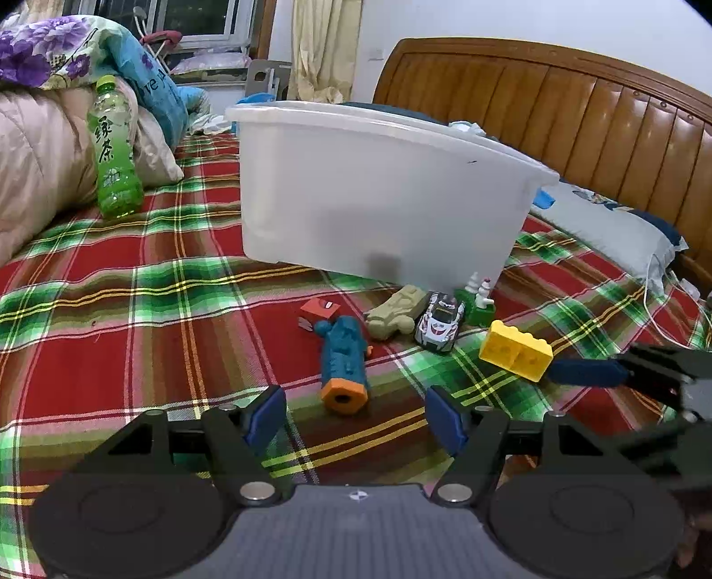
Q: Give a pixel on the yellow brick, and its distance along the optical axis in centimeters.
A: [516, 351], 19.9 centimeters
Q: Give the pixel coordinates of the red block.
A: [319, 309]
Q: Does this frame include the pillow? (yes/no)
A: yes
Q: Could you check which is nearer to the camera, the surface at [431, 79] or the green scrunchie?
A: I don't see the green scrunchie anywhere in the frame.
